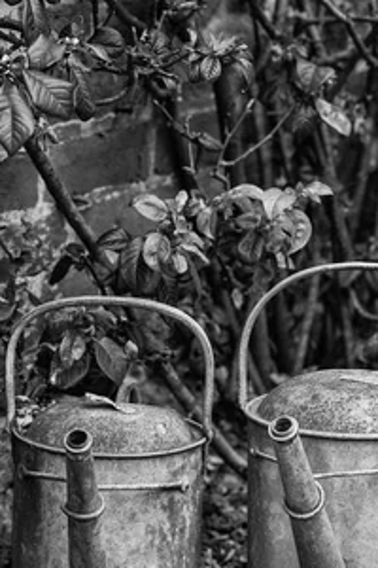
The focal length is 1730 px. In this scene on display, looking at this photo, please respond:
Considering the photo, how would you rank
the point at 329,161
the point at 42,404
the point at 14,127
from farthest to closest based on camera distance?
the point at 329,161, the point at 42,404, the point at 14,127

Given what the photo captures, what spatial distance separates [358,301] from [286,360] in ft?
0.72

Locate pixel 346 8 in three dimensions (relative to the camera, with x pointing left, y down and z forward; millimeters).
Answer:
(-371, -647, 4063)

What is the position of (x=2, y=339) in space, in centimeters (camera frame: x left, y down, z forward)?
(36, 11, 338)

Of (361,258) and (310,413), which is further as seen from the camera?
(361,258)

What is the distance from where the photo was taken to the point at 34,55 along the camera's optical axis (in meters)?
2.97

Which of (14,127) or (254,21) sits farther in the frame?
(254,21)

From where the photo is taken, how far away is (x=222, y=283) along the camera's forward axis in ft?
12.2

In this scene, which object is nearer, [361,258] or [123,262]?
[123,262]

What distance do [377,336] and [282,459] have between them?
3.68ft

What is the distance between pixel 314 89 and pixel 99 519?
1165 millimetres

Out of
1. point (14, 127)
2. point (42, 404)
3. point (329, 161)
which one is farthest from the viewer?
point (329, 161)

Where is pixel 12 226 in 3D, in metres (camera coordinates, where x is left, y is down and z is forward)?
(0.35, -0.11, 3.39)

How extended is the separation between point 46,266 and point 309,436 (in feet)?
2.41

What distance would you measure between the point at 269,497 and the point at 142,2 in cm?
112

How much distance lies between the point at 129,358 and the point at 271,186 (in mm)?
766

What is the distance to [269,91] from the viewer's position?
3792 mm

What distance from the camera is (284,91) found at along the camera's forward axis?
12.5ft

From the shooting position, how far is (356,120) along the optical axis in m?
3.91

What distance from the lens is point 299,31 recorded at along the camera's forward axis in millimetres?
3959

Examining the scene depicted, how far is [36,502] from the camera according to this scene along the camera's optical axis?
3064 mm

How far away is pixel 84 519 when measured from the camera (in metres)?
2.90

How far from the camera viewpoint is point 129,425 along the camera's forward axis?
9.95 ft
